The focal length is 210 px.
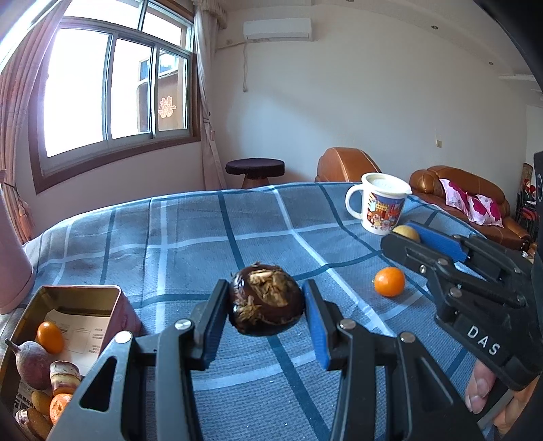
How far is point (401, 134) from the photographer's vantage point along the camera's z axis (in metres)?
1.882

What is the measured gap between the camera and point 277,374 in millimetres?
140

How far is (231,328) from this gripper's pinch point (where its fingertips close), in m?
0.084

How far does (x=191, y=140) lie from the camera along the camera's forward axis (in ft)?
6.342

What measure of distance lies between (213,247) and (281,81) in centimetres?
237.9

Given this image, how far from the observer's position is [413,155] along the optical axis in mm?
1954

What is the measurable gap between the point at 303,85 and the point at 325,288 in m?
2.408

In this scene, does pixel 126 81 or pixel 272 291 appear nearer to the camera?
pixel 272 291

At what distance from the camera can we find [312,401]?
11.6 cm

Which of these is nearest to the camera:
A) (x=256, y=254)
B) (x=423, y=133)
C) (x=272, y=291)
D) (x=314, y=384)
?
(x=272, y=291)

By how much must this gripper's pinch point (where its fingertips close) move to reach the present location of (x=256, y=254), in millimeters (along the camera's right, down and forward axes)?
(-12, -3, 162)

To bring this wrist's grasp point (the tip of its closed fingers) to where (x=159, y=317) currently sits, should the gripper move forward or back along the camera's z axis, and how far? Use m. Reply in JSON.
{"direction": "forward", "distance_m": 0.050}

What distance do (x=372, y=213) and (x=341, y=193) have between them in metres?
0.095

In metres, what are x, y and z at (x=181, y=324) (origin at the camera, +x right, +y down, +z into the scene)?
(-0.035, 0.038, 0.075)

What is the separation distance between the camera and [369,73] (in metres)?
1.635

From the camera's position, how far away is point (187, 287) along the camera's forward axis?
22.4 centimetres

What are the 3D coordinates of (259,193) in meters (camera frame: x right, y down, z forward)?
(-0.011, -0.072, 0.381)

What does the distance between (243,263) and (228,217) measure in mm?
98

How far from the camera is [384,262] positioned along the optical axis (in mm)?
272

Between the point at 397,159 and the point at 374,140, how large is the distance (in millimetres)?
387

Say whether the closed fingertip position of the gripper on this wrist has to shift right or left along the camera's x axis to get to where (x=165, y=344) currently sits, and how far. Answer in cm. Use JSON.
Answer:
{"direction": "left", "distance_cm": 3.7}

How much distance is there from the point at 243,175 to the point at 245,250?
2091 millimetres

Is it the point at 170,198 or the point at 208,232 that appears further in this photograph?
the point at 170,198

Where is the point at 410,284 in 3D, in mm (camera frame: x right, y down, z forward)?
(197, 71, 225)

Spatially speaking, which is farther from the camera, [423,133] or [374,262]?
[423,133]

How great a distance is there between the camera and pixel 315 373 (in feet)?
0.454

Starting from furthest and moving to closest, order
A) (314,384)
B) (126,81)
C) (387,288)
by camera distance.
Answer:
(126,81) > (387,288) > (314,384)
